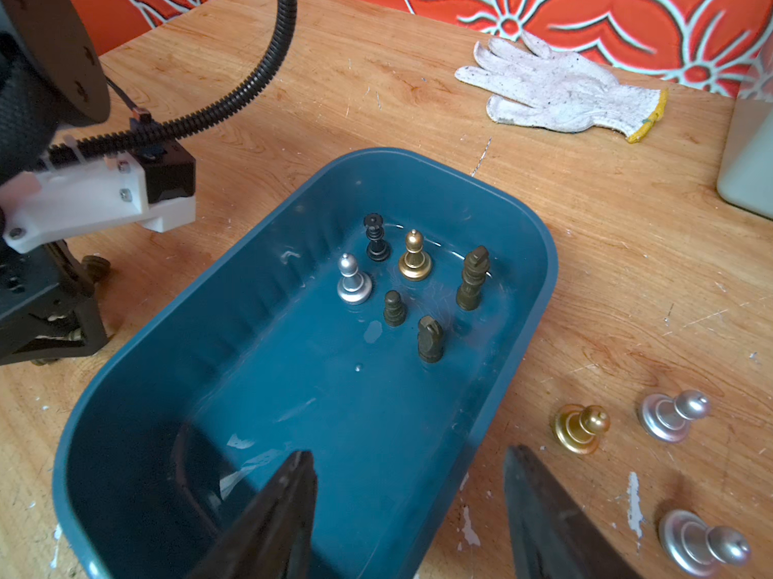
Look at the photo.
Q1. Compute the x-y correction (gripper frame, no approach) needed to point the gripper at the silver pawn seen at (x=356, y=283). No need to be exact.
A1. left by 39 mm; down by 28 mm

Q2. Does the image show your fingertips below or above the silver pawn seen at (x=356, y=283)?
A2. below

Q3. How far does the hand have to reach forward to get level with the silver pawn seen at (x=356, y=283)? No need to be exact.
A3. 151 mm

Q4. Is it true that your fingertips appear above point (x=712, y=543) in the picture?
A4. yes

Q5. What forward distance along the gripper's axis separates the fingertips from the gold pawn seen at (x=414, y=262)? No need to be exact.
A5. 168 mm

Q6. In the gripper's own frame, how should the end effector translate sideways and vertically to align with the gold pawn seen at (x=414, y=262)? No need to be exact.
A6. right by 2 mm; down by 20 mm

